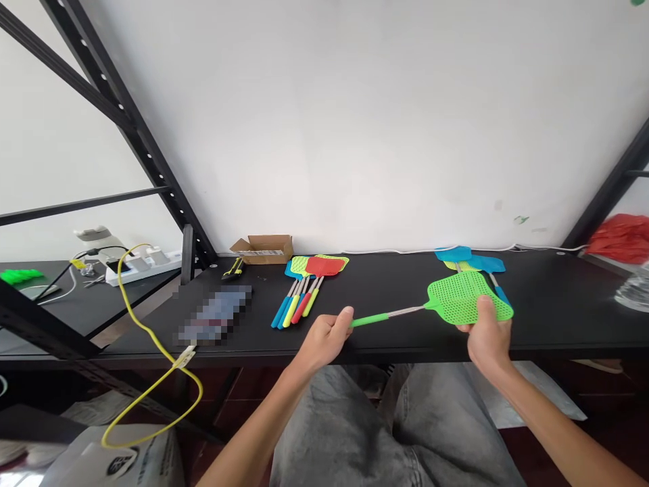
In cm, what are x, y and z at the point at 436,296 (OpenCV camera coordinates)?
(18.3, 11.4, 32.8)

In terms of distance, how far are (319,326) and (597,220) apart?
853mm

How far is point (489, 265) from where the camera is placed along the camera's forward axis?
1.710 ft

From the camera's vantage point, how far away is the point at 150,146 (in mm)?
540

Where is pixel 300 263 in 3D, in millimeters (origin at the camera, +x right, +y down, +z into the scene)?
(-62, 75, 617)

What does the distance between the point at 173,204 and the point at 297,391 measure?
25.36 inches

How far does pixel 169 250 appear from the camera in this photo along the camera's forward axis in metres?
0.75

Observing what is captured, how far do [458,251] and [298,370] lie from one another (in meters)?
0.57

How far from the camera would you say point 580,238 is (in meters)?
0.56

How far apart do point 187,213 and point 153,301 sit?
1.004ft

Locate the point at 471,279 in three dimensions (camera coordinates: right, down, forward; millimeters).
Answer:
(245, 78, 330)

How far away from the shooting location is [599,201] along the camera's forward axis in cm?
49.7

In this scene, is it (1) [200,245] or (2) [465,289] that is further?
(1) [200,245]

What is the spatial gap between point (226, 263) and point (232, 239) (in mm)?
107

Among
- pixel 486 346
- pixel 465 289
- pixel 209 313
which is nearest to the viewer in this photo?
pixel 486 346

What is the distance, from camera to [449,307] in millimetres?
314

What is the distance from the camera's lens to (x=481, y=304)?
29.4cm

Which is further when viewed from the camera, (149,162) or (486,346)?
(149,162)

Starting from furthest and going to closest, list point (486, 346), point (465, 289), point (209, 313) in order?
point (209, 313)
point (465, 289)
point (486, 346)

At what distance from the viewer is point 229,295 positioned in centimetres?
51.7

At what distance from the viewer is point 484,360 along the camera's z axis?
25.7 cm

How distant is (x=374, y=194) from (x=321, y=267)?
30.3cm
